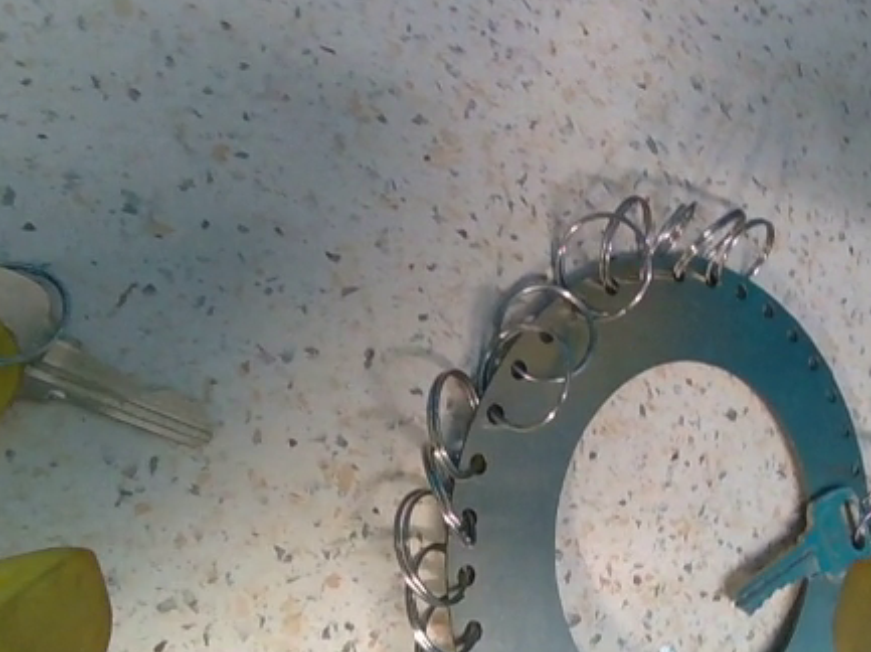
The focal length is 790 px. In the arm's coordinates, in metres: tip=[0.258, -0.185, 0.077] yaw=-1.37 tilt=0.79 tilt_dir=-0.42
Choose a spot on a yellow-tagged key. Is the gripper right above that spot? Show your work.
Yellow-tagged key: pixel (87, 397)
Going straight down, the gripper lands at: (295, 529)
Offset right in the image ≈ -0.038 m
Offset up in the image ≈ 0.024 m
Image right, in the arm's axes = (cos(yaw), sin(yaw)) = (cos(-1.37), sin(-1.37)) = (0.199, -0.980)
Image up, in the arm's axes = (-sin(yaw), cos(yaw)) = (0.980, 0.199)
Move = offset right × image right + offset up × image up = -0.038 × (0.199, -0.980) + 0.024 × (0.980, 0.199) = (0.016, 0.042) m
Target = tip + move = (0.258, -0.185) + (0.016, 0.042) = (0.274, -0.143) m
Length of the move = √(0.016² + 0.042²) = 0.045 m
Lined up (within 0.02 m)? 0.045 ≥ 0.02, so no
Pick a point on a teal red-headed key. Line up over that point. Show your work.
Teal red-headed key: pixel (799, 566)
Going straight down, the gripper lands at: (295, 529)
Offset right in the image ≈ 0.138 m
Offset up in the image ≈ -0.018 m
Image right, in the arm's axes = (cos(yaw), sin(yaw)) = (cos(-1.37), sin(-1.37)) = (0.199, -0.980)
Image up, in the arm's axes = (-sin(yaw), cos(yaw)) = (0.980, 0.199)
Move = offset right × image right + offset up × image up = 0.138 × (0.199, -0.980) + (-0.018) × (0.980, 0.199) = (0.010, -0.139) m
Target = tip + move = (0.258, -0.185) + (0.010, -0.139) = (0.268, -0.324) m
Length of the move = √(0.010² + (-0.139)²) = 0.139 m
Lined up already (within 0.02 m)? 0.139 ≥ 0.02, so no
